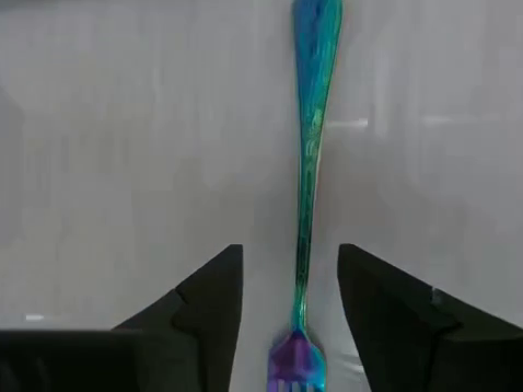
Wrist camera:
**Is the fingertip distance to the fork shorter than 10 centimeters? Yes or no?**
Yes

